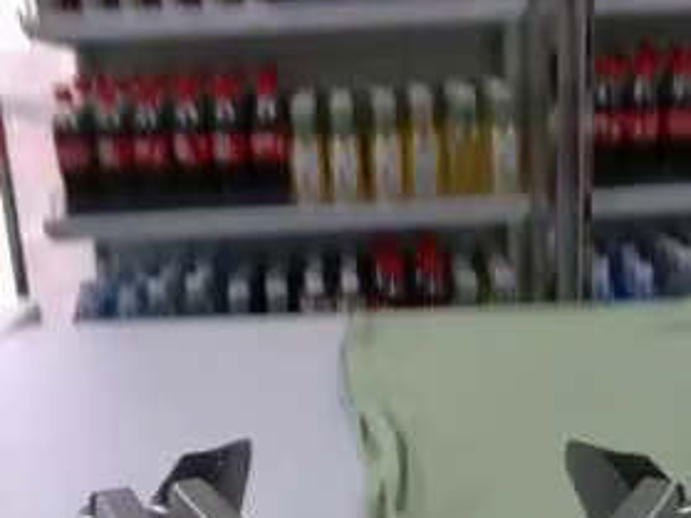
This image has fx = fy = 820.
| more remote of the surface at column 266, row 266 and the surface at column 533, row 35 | surface at column 266, row 266 |
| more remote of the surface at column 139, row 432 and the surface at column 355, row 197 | surface at column 355, row 197 |
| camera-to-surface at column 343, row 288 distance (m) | 1.55 |
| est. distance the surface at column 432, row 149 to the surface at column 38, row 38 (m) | 0.73 |
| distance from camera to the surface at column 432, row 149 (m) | 1.49 |
